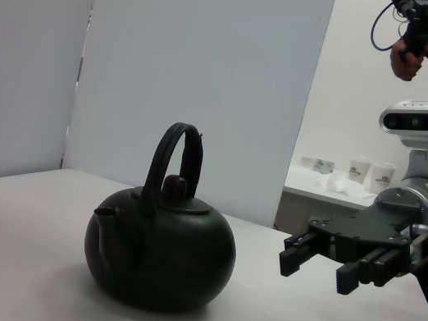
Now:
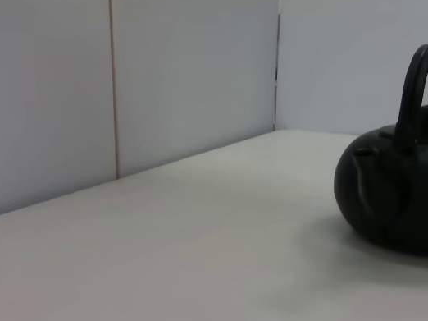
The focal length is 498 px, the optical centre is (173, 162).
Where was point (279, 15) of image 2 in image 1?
[81, 59]
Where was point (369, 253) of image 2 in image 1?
[104, 305]
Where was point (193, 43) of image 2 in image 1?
out of view
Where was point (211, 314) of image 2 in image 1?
out of view
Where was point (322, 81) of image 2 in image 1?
[112, 131]
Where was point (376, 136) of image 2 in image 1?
[128, 195]
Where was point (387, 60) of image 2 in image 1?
[168, 123]
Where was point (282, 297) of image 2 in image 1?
out of view
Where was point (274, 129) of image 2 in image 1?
[60, 167]
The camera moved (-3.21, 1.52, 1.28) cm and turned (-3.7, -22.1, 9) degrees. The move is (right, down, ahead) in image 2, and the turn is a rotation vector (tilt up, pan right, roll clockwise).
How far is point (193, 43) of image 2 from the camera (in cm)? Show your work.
In image 1: out of view, so can't triangulate
Estimated depth ≈ 69.1 cm
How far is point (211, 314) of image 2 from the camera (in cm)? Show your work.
In image 1: out of view, so can't triangulate
Estimated depth ≈ 30.4 cm
